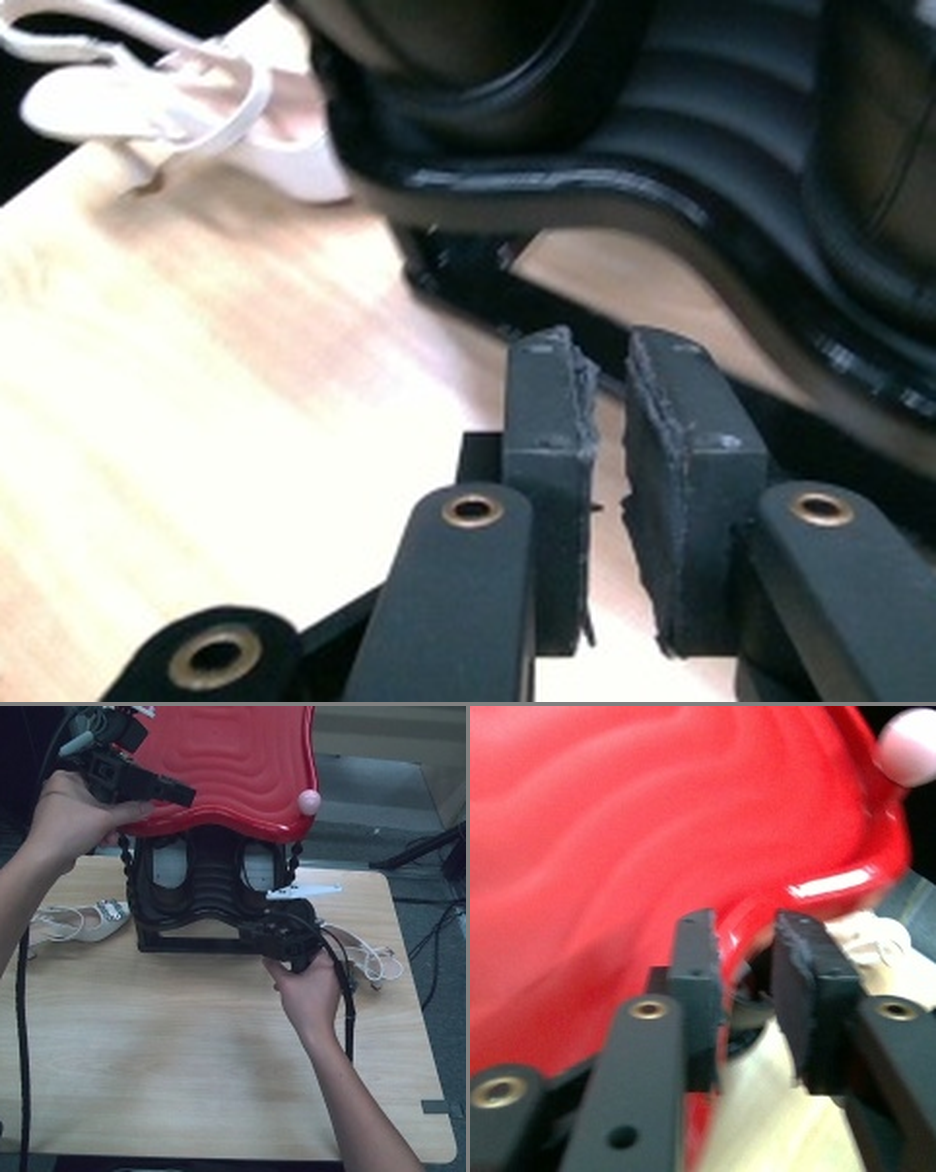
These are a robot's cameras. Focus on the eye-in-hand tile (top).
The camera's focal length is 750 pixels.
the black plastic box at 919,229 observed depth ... 5.4 in.
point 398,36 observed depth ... 7.2 in.
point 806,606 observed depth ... 2.3 in.
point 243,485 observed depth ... 12.6 in.
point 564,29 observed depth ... 7.7 in.
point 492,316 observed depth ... 12.7 in.
